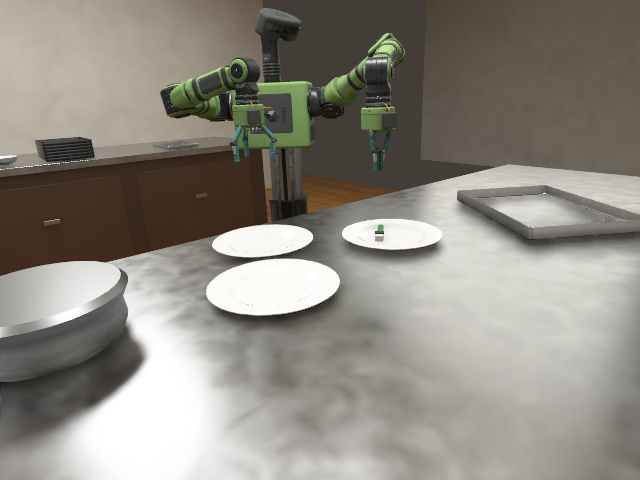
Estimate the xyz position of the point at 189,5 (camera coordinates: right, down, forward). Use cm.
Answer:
(-159.6, -286.7, 510.5)

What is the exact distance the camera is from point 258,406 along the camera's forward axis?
0.515 m

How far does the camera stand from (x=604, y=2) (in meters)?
5.672

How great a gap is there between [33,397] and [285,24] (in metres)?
1.280

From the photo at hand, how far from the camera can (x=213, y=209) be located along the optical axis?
12.287 ft

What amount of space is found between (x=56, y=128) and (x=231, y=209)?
7.701 feet

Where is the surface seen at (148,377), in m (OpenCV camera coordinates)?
(-0.238, 0.190, 0.578)

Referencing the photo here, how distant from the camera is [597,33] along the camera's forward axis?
581.3cm

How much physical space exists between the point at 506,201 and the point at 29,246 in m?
3.073

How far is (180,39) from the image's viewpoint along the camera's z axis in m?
5.129

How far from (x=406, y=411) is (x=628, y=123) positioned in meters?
6.964

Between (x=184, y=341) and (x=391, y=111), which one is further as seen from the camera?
(x=391, y=111)

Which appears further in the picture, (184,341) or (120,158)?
(120,158)

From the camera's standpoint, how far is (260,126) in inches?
44.29

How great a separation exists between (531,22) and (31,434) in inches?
307.54

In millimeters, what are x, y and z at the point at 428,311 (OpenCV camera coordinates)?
(188, 124, 723)

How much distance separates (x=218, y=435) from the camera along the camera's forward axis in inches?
18.61

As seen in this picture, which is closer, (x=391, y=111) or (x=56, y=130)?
(x=391, y=111)

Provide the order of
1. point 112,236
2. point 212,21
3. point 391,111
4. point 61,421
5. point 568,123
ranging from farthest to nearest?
point 568,123
point 212,21
point 112,236
point 391,111
point 61,421

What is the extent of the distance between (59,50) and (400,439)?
5.335 metres

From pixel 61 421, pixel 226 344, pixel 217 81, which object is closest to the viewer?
pixel 61 421

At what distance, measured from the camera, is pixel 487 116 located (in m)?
7.319

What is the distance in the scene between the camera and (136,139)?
5.071m
